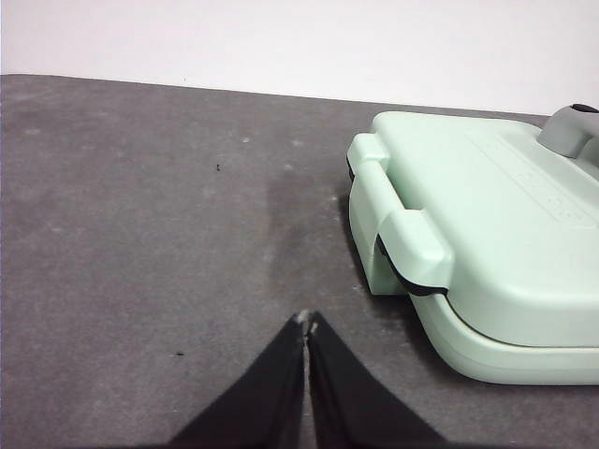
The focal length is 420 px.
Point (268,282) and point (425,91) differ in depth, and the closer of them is point (268,282).
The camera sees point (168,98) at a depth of 61 centimeters.
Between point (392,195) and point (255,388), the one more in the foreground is point (255,388).
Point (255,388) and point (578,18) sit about 83 centimeters from each other.
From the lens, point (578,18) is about 68 centimeters away.
